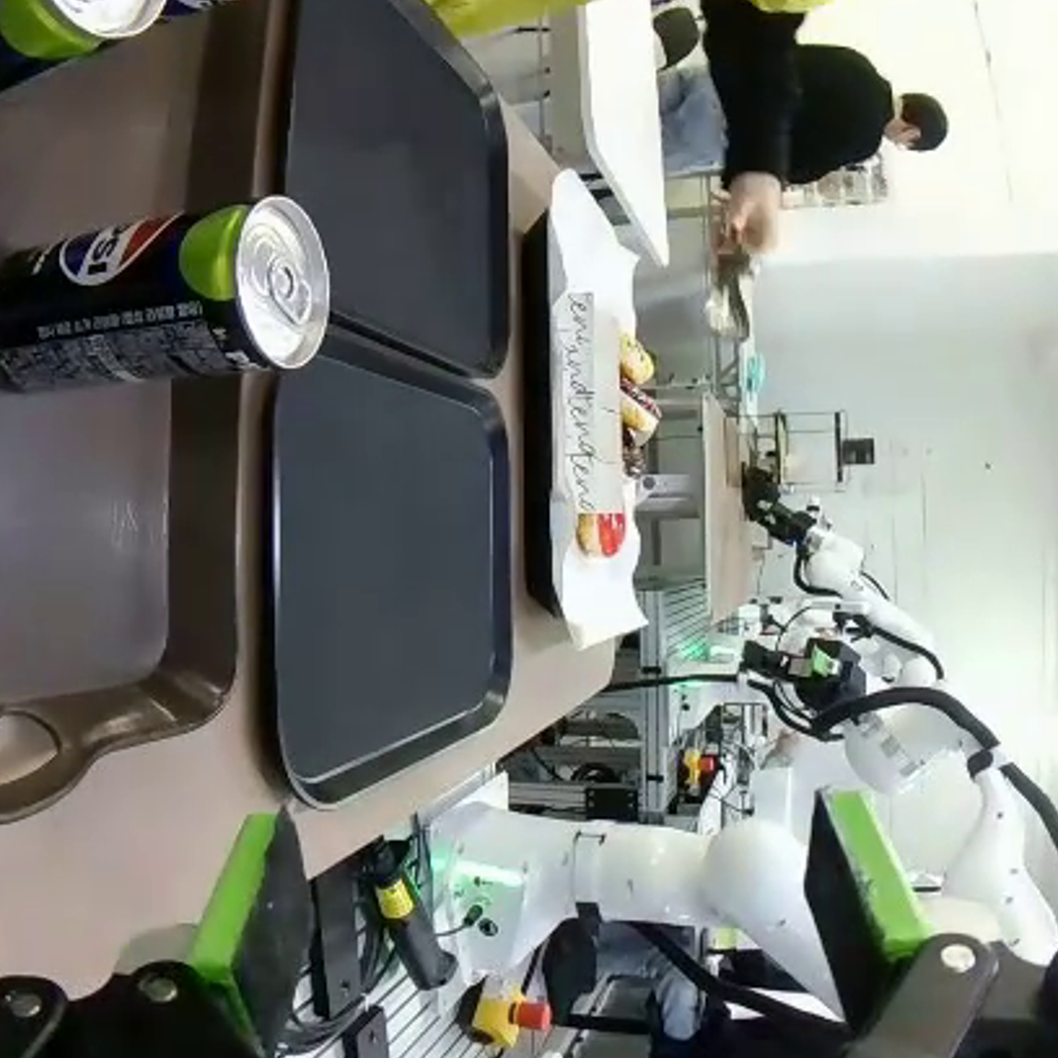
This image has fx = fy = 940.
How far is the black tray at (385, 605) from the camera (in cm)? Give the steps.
Actual size ≈ 26.7 cm
Opposite edges: (386, 348), (386, 776)
Size in the image = 776 - 348 = 428 px
Distance = focal length * actual size / size in the image = 940 * 26.7 / 428 = 58.6 cm
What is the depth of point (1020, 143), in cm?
412.8
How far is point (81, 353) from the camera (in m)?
0.27
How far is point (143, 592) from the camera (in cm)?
36.7
